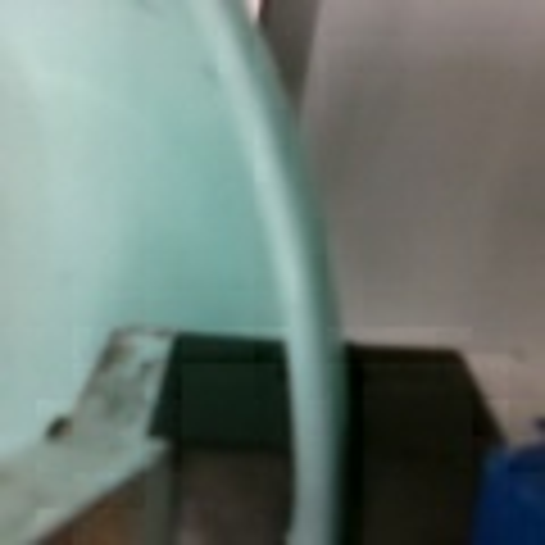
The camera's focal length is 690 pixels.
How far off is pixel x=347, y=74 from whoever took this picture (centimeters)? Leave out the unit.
23.8

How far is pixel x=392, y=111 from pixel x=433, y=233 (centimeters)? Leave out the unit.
4.5

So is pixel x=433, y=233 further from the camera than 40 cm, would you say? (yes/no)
no

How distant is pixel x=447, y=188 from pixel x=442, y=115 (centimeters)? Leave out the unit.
2.4

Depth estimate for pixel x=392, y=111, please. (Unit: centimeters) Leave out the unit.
23.6

